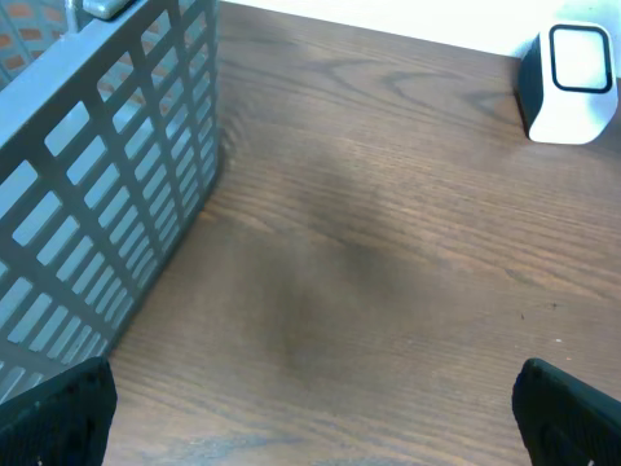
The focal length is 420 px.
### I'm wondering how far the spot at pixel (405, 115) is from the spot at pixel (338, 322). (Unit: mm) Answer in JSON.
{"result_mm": 277}

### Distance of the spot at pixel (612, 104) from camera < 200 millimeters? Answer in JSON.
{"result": false}

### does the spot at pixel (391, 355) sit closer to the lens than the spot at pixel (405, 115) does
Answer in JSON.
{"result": true}

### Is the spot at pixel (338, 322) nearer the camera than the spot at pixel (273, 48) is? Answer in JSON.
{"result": true}

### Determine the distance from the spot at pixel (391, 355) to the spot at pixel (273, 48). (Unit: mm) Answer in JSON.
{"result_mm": 418}

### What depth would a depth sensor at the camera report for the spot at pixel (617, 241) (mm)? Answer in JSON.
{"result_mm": 455}

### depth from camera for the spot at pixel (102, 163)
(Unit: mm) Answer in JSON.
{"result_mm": 216}

